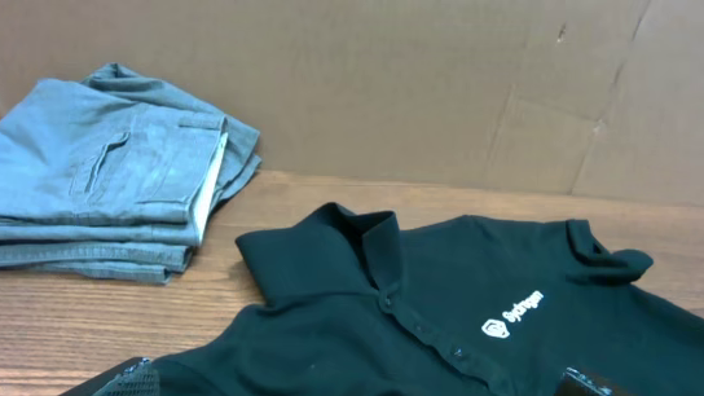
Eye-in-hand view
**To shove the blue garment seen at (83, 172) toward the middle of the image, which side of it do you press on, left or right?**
left

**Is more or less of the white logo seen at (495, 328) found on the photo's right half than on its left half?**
more

